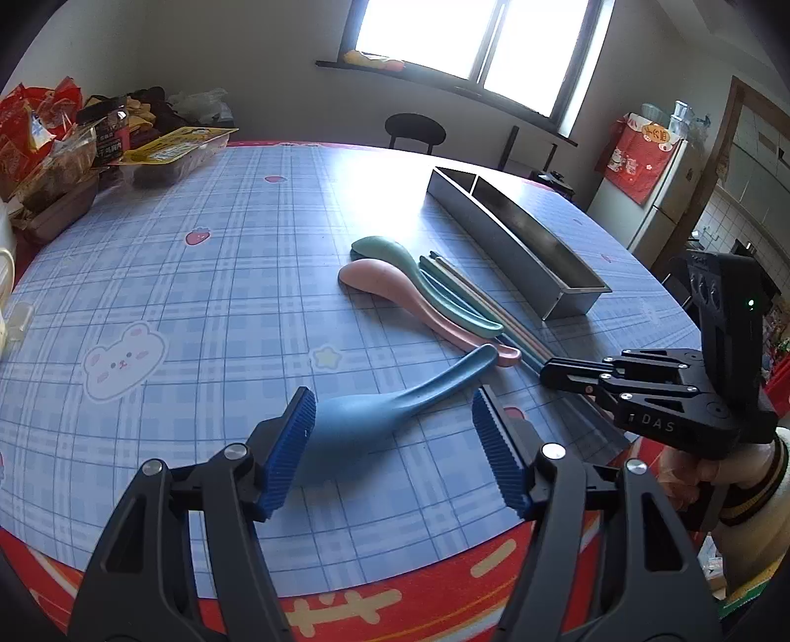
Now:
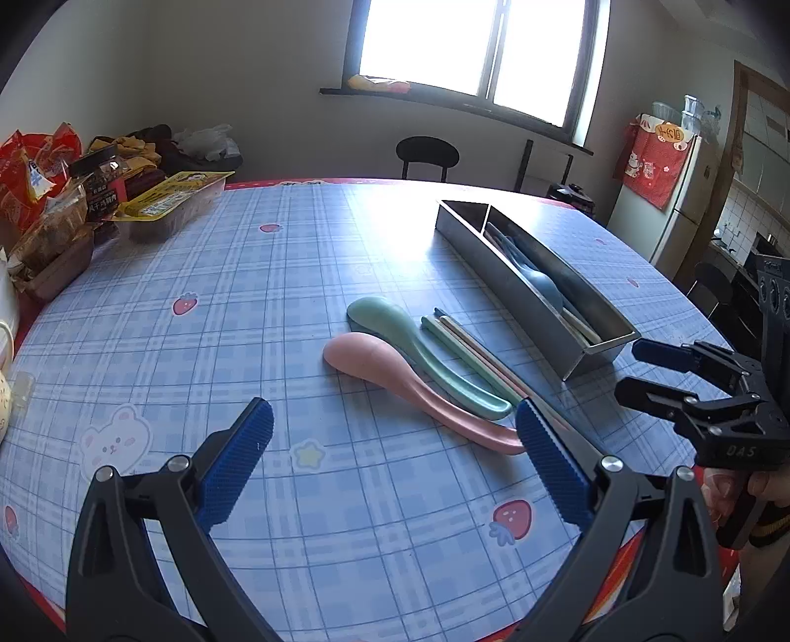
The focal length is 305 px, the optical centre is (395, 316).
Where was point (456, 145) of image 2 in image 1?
[444, 125]
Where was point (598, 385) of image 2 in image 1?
[573, 329]
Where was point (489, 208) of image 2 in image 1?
[477, 178]
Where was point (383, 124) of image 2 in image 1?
[375, 99]
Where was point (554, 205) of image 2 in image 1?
[535, 186]
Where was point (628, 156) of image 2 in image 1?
[612, 151]
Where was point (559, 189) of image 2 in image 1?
[541, 175]
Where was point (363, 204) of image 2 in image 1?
[361, 166]
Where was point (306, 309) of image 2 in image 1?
[316, 243]
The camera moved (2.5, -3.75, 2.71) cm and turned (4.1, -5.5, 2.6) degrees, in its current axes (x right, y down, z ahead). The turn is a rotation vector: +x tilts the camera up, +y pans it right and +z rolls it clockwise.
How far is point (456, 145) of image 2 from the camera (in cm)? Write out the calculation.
In image 1: (444, 125)
Lens distortion: too large to triangulate
Estimated depth ≈ 122.2 cm
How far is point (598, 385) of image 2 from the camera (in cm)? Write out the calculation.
In image 1: (573, 329)
Lens distortion: too large to triangulate
Estimated depth ≈ 21.4 cm
